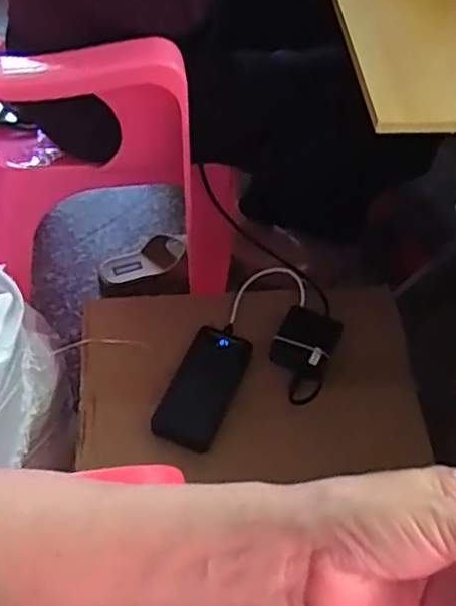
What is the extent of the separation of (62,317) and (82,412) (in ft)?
1.21

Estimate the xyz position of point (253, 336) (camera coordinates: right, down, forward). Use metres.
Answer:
(0.033, 0.043, 0.855)

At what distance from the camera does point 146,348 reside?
2.750 ft

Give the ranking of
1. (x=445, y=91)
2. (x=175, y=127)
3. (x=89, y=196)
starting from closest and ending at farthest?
(x=175, y=127), (x=445, y=91), (x=89, y=196)

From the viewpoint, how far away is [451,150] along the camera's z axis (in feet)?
4.03

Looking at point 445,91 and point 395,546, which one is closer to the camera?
point 395,546

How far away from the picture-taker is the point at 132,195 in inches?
48.62

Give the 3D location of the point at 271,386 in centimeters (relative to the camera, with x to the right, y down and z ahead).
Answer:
(5.4, 10.4, 82.3)

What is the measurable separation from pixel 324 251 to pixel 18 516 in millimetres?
953

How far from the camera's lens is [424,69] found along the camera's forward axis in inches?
35.48

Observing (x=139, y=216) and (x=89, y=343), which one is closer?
(x=89, y=343)

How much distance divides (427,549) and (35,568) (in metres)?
0.17

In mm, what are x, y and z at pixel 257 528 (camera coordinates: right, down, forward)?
(13, 100, 291)

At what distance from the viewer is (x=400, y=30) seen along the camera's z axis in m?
0.83

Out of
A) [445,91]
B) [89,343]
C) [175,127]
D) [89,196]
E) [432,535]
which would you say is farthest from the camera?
[89,196]

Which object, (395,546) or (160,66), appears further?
(160,66)

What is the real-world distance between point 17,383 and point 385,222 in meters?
0.78

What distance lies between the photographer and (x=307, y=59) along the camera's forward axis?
91.2 centimetres

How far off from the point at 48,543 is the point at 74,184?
0.62 meters

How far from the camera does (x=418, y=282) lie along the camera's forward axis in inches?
38.46

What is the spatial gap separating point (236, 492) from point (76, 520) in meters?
0.08

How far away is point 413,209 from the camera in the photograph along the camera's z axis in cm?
126.1

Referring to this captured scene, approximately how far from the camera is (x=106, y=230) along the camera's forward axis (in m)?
1.22
